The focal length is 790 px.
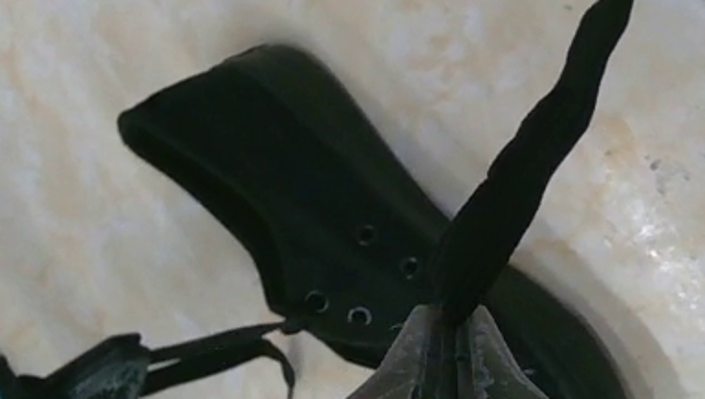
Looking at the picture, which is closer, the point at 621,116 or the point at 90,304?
the point at 621,116

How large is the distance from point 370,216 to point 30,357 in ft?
1.49

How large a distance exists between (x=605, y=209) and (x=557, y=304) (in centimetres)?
4.7

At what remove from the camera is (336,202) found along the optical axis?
301 millimetres

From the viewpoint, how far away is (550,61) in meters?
0.27

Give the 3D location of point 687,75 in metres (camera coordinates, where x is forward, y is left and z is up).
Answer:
(0.241, -0.107, 0.040)

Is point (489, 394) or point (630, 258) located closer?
point (489, 394)

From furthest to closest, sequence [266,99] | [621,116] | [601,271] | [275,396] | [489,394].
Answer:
[275,396], [266,99], [601,271], [621,116], [489,394]

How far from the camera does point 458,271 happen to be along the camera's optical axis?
133mm

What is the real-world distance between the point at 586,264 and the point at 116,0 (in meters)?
0.26

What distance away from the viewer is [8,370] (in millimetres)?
689

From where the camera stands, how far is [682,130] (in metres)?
0.25

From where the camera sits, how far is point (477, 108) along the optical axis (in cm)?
29.9

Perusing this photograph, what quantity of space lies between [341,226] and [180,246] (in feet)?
0.62

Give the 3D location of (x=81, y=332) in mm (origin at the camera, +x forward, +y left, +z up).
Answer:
(583, 185, -93)

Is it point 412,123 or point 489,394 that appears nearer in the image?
point 489,394

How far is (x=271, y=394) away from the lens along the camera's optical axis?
0.47 metres

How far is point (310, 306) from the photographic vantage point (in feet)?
1.00

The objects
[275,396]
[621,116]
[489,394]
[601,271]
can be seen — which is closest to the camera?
[489,394]

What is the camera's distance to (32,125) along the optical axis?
51.0 centimetres

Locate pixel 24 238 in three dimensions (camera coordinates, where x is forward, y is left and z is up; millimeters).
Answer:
(577, 220, -27)

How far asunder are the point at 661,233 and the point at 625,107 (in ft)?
0.16

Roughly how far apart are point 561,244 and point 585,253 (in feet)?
0.03
